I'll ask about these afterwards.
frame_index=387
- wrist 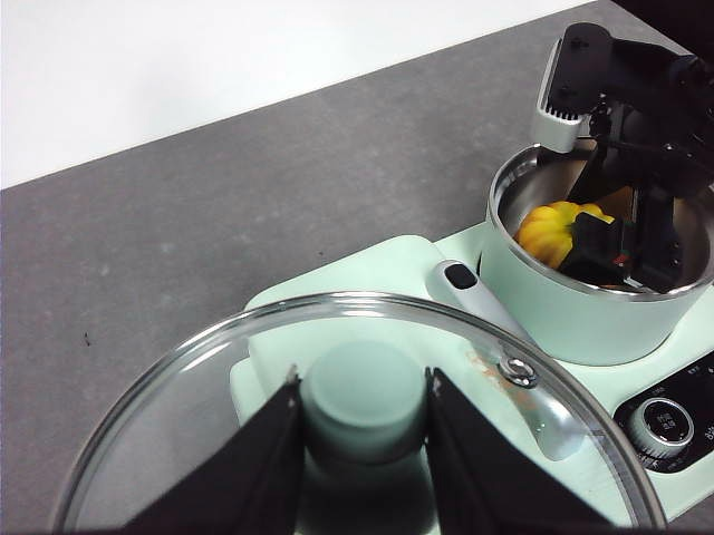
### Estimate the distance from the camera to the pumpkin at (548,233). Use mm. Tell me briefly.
I'd estimate 353 mm.

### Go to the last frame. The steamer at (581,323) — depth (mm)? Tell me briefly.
333 mm, roughly.

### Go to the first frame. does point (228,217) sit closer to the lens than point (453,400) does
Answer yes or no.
No.

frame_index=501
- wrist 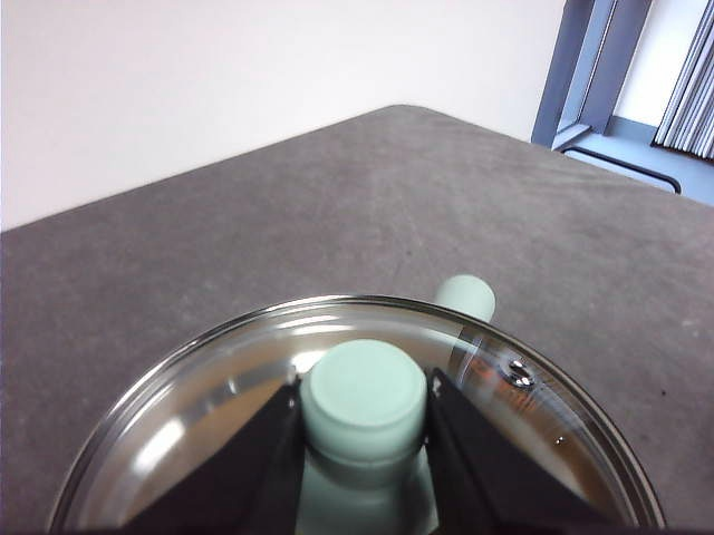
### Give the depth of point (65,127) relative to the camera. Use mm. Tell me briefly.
486 mm or so.

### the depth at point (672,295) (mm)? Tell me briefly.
Its depth is about 488 mm.

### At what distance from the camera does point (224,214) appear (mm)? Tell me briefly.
Close to 540 mm.

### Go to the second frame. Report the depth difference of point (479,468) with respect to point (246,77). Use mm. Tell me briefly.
Depth difference is -542 mm.

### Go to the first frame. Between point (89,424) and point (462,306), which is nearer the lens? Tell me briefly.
Point (462,306), I think.

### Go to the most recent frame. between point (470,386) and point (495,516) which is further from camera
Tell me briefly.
Point (470,386) is deeper.

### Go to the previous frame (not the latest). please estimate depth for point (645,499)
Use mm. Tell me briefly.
Close to 137 mm.

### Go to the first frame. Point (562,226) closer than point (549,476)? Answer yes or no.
No.

